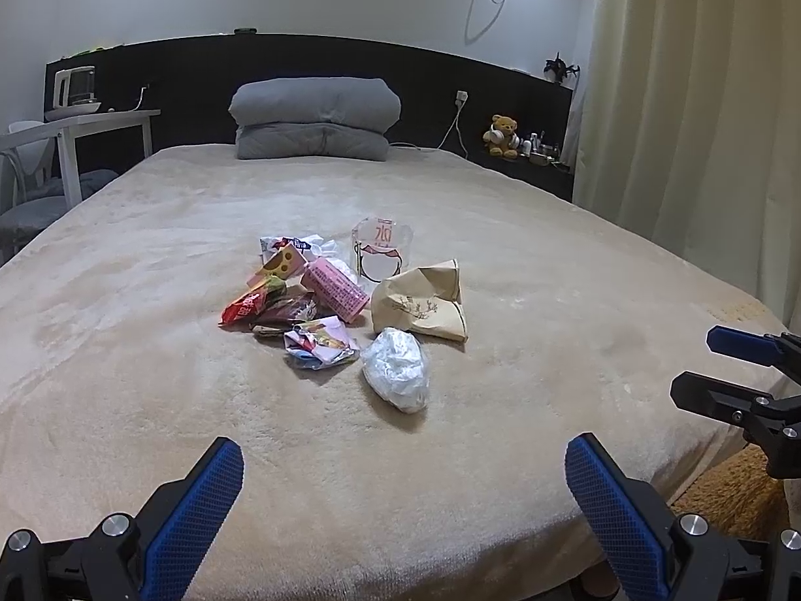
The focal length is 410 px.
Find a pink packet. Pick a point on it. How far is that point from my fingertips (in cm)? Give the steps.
Where the fingertips would meet: pixel (406, 436), depth: about 13.1 cm
Pink packet: pixel (336, 288), depth: about 35.8 cm
Ahead = object depth - fingertip depth = 35.8 - 13.1 = 22.7 cm
Right of the fingertips: about -6.3 cm
Down from the fingertips: about -7.3 cm
Distance = sqrt(ahead^2 + right^2 + down^2) = sqrt(22.7^2 + (-6.3)^2 + (-7.3)^2) = 24.7 cm
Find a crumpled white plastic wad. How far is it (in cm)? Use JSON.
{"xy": [398, 367], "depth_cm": 28.1}
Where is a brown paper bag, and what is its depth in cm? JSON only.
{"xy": [424, 302], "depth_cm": 36.0}
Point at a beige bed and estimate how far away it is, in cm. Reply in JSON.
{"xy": [144, 390], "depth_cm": 24.1}
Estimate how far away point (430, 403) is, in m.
0.307
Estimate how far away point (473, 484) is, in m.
0.259
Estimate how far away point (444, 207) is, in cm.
83.3
